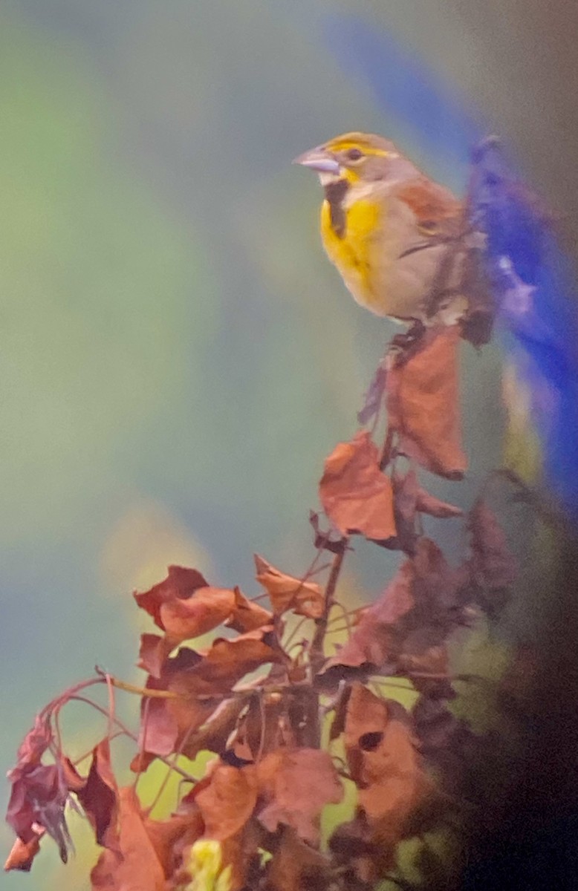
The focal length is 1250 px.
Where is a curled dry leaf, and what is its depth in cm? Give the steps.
Location: (382, 765)
Opposite edges: (359, 683), (400, 838)
Apparent span = sqrt((400 - 359)^2 + (838 - 683)^2) = 160 px
True span: about 6.6 cm
Depth = focal length * true span / apparent span = 1250 * 6.6 / 160 = 51.6 cm
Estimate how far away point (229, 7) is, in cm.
52.0
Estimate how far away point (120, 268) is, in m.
0.518
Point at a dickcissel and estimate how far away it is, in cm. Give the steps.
Location: (390, 229)
Opposite edges: (334, 138), (445, 321)
Apparent span = sqrt((445 - 334)^2 + (321 - 138)^2) = 214 px
True span: about 9.0 cm
Depth = focal length * true span / apparent span = 1250 * 9.0 / 214 = 52.6 cm
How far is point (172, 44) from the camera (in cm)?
51.7
